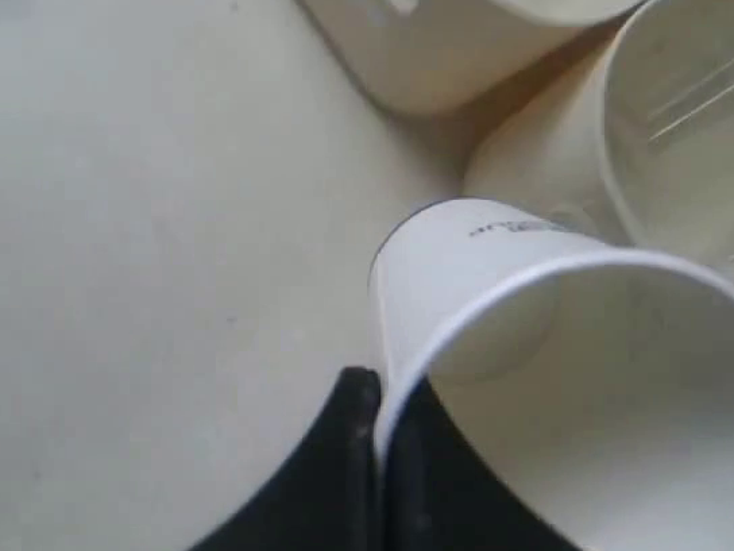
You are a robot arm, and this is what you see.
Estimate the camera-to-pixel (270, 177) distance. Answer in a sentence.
The range from the camera to pixel (270, 177) is 34 cm.
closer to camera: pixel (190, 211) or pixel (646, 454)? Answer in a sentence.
Between pixel (190, 211) and pixel (646, 454), the one more in the foreground is pixel (646, 454).
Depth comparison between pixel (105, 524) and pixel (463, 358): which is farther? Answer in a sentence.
Measured from the camera, the farther of pixel (105, 524) and pixel (463, 358) is pixel (105, 524).
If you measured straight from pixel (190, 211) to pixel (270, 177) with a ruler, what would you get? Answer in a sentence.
The Euclidean distance from pixel (190, 211) to pixel (270, 177) measures 4 cm.
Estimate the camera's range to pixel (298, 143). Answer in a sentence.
The estimated depth of pixel (298, 143) from the camera is 34 cm.
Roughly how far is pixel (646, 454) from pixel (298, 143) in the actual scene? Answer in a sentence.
Pixel (646, 454) and pixel (298, 143) sit about 24 cm from each other.
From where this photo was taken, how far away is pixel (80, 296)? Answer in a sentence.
Relative to the camera, pixel (80, 296) sits at a depth of 32 cm.
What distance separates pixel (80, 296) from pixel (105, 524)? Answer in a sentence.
The direct distance between pixel (80, 296) and pixel (105, 524) works out to 10 cm.
